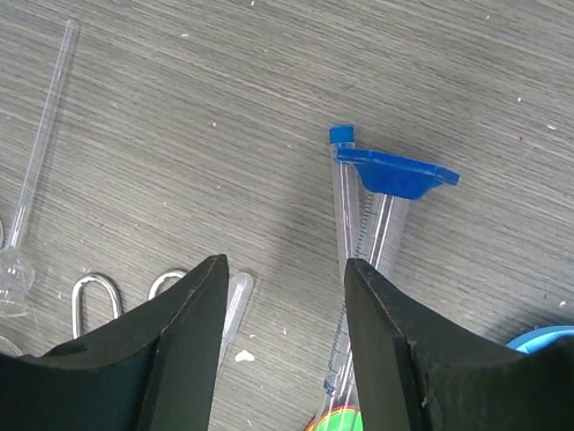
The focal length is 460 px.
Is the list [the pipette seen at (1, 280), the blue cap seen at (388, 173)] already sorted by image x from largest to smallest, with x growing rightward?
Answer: no
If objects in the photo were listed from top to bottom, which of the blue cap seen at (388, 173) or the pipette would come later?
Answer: the pipette
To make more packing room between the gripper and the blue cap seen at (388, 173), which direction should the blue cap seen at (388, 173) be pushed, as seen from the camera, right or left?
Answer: right
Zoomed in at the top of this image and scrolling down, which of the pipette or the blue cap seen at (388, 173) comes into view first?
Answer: the blue cap
